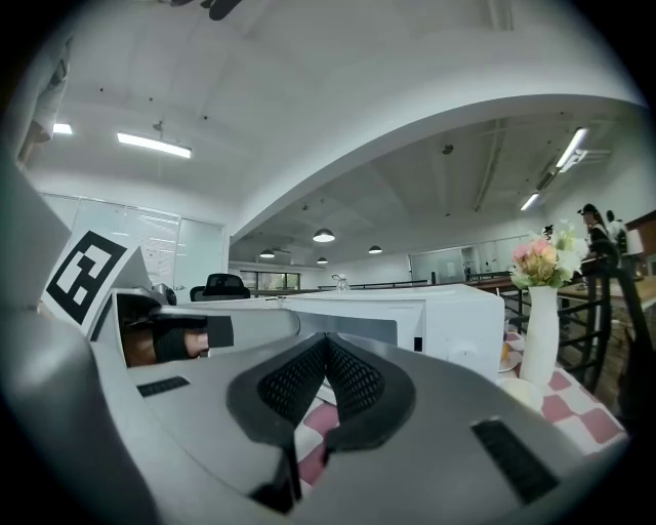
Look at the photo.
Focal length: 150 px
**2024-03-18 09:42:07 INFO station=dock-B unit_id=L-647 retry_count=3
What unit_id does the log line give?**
The unit_id is L-647.

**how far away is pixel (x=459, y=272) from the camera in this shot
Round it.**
4.0 m.

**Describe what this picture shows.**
A fisheye view past a grey gripper with black textured fingers shows a white appliance and a vase of flowers on a checkered tablecloth, in a large white room with ceiling lights and a person in the background at the right.

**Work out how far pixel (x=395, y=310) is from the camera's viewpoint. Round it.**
0.2 m.

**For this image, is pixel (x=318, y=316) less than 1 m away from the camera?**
Yes.

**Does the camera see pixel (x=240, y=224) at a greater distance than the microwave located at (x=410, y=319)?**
Yes.

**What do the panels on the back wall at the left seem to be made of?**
Glass, it seems.

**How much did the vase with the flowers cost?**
Can't tell from the photo.

